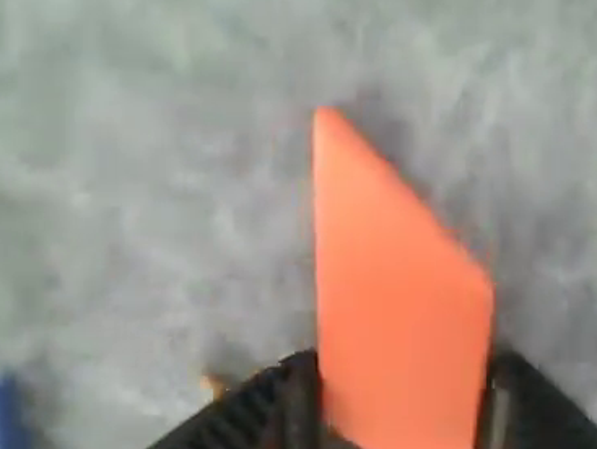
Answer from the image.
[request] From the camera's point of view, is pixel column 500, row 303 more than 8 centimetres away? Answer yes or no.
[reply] yes
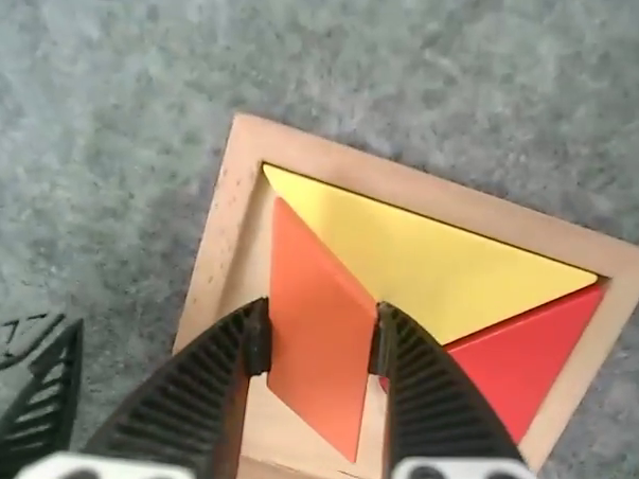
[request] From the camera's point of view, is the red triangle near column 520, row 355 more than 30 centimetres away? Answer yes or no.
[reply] no
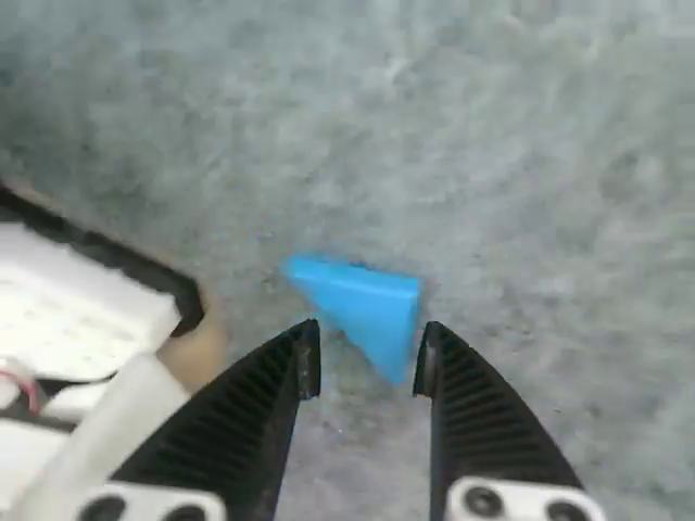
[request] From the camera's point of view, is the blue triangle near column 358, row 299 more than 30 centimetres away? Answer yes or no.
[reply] no
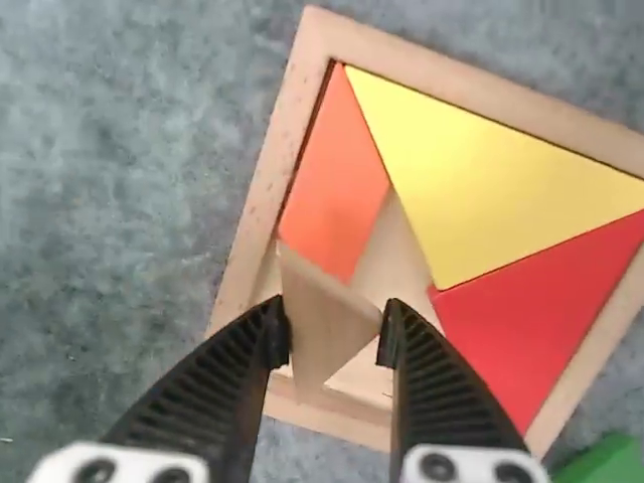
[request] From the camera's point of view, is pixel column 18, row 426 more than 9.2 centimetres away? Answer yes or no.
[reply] yes
